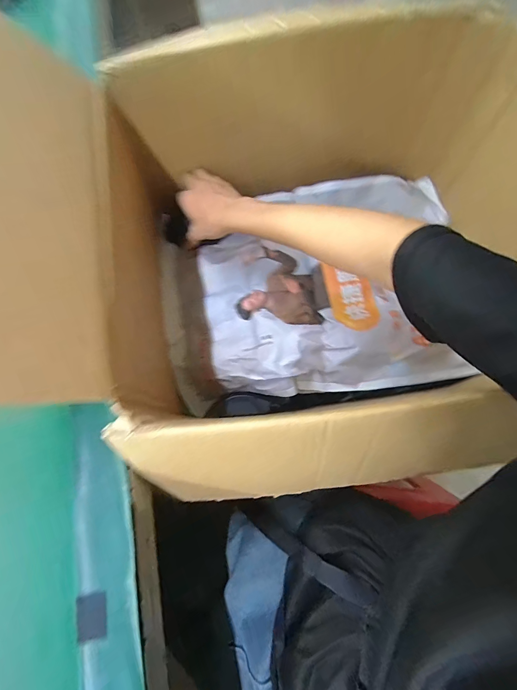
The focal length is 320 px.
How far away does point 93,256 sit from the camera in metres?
0.275

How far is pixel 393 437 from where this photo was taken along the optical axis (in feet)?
0.947

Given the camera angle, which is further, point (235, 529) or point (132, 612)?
point (235, 529)

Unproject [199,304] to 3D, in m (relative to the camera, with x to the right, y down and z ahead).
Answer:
(-0.096, -0.065, 0.514)

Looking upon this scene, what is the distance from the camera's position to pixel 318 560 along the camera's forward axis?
37.5cm

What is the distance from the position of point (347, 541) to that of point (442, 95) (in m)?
0.591

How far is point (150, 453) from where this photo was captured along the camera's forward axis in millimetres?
275

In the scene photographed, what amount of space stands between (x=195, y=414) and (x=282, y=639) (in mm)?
297

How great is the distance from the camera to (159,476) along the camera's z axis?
0.322 m

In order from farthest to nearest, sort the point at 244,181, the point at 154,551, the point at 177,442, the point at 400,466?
the point at 244,181 → the point at 400,466 → the point at 154,551 → the point at 177,442

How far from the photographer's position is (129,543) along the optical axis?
0.914 ft

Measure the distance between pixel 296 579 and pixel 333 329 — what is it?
1.084ft

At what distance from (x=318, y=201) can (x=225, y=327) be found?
266mm

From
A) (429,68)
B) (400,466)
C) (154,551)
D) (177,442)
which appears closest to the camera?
(177,442)

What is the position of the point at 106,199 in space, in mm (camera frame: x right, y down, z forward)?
(-148, -142, 308)

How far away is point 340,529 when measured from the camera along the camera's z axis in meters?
0.391

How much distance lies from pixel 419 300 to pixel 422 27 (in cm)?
34.3

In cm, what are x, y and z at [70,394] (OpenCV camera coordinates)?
(-14.0, 3.7, 23.6)

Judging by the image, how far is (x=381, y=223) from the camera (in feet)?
0.962

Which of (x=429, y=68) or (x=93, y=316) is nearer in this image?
(x=93, y=316)

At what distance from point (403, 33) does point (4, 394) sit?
0.547m

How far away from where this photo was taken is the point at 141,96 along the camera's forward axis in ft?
1.515
